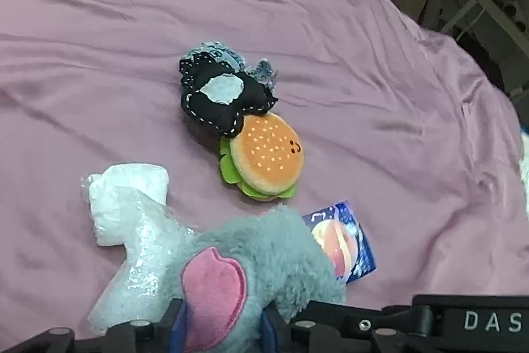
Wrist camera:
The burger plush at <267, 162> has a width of 5.2 centimeters.
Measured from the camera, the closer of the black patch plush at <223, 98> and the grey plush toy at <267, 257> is the grey plush toy.
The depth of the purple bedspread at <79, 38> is 24.9 centimeters.
